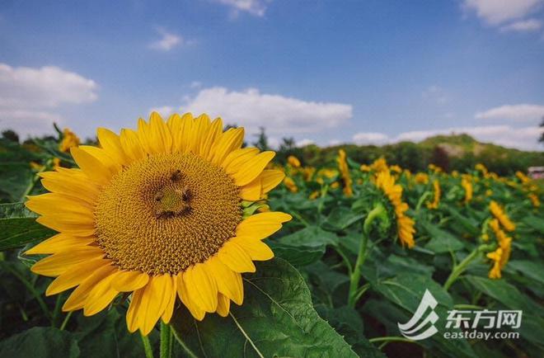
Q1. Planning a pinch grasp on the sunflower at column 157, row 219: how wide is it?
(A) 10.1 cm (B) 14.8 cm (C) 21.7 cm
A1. C

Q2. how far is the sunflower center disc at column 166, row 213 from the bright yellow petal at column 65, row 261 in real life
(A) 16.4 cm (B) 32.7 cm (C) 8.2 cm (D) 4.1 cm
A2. C

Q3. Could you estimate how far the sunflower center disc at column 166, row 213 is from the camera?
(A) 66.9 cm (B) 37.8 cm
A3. B

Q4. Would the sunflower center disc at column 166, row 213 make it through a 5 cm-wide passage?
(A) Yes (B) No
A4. B

